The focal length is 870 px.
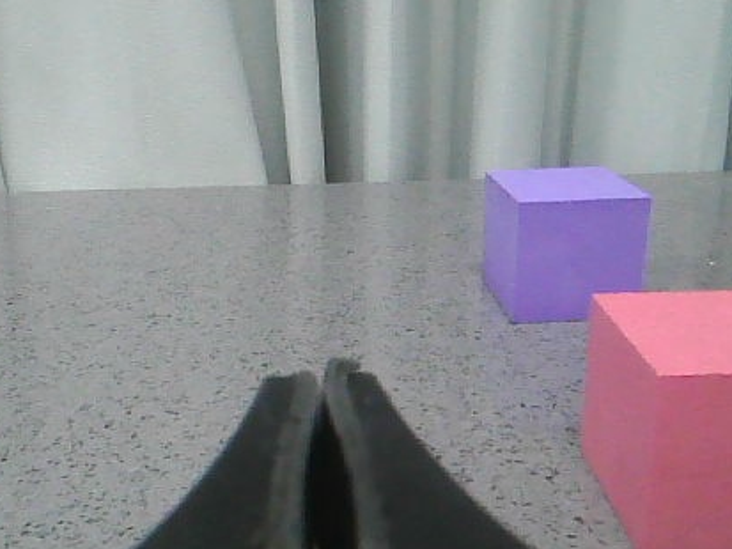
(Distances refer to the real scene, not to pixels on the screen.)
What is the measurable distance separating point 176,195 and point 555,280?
0.323 metres

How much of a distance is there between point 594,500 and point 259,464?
0.718 ft

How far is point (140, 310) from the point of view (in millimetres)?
432

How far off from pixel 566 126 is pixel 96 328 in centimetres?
44.0

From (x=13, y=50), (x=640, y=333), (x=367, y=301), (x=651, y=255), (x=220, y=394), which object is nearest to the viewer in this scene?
(x=640, y=333)

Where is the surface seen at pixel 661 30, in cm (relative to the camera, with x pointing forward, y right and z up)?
(65.1, 21.8, 18.0)

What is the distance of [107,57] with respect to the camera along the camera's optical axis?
62.0 cm

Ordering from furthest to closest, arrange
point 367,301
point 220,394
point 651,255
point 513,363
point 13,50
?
point 13,50
point 651,255
point 367,301
point 513,363
point 220,394

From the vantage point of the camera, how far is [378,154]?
26.49 inches

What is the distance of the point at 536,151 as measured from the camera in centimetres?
68.5

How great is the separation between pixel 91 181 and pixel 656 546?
0.513 meters

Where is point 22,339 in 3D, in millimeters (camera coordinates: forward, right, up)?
(401, -160, -30)

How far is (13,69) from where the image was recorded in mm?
621

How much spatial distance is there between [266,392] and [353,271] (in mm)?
373

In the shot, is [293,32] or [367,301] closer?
[367,301]

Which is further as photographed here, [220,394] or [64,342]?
[64,342]

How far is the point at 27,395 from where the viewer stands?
1.148ft

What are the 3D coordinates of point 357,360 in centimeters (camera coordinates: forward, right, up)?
(37.9, -0.4, -3.7)

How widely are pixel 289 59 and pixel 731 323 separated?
437mm

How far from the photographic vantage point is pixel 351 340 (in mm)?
398

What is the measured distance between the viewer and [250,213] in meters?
0.591

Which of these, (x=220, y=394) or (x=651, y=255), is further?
(x=651, y=255)

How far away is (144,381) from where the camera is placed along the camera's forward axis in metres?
0.361
